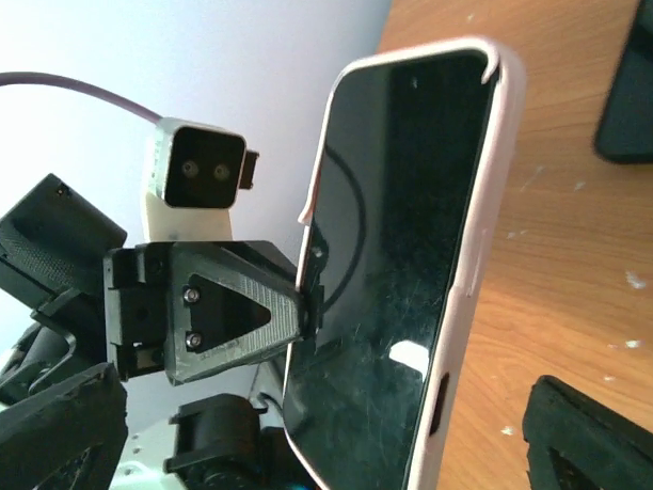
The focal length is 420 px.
Determine whether the point at (240, 84) is positioned at a distance of less than 40 inches from the camera.
A) No
B) Yes
B) Yes
Which of the point at (521, 108) and the point at (344, 430) is at the front, depth-wise?
A) the point at (344, 430)
B) the point at (521, 108)
B) the point at (521, 108)
What's the as-the-crow-flies distance from the dark phone at pixel (395, 257) to the point at (440, 64)?
2 inches
Depth to the dark phone at pixel (395, 257), please.
A) 5 inches
B) 10 inches
A) 5 inches
At what distance from the camera does the point at (388, 305) appear?
A) 9 inches
B) 5 inches
C) 3 inches
D) 2 inches
B) 5 inches
